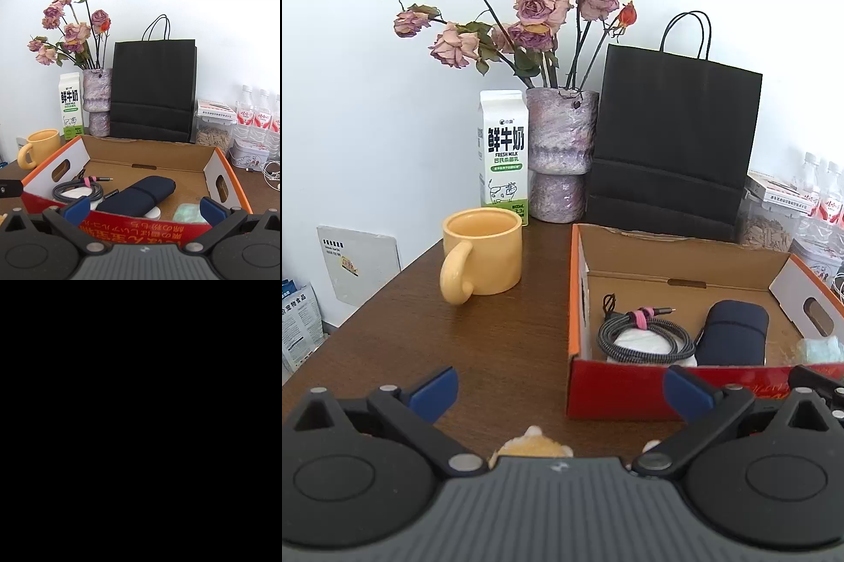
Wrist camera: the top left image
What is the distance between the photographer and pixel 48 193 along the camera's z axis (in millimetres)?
257

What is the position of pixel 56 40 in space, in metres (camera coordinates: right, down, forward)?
(-0.414, -0.507, 0.661)

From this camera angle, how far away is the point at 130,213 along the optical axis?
209 mm

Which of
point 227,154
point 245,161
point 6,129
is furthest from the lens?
point 6,129

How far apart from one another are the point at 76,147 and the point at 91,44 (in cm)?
39.9

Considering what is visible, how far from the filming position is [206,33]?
1.440ft

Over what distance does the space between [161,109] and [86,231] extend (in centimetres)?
37.3

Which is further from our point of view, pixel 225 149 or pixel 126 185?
pixel 225 149

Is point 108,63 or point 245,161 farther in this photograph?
point 108,63

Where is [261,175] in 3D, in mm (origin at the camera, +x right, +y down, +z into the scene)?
(330, 88, 363)

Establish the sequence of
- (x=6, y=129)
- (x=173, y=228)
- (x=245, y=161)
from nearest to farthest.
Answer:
(x=173, y=228) < (x=245, y=161) < (x=6, y=129)

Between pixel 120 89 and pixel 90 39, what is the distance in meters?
0.238

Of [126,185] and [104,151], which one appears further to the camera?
[104,151]

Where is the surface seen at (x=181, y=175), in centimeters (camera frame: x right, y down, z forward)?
(9.3, 8.0, 36.7)

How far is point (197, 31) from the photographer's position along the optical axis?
0.446m

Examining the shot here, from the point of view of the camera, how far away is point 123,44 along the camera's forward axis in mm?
461

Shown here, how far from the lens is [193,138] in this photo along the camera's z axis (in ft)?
1.638

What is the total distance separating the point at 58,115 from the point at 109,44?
0.449 m

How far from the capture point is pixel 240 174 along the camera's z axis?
1.233 feet

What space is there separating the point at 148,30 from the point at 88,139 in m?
0.424

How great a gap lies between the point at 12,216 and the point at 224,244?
0.328ft

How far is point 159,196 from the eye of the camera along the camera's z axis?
25.3 centimetres

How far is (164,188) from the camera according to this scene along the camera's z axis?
27.0 cm
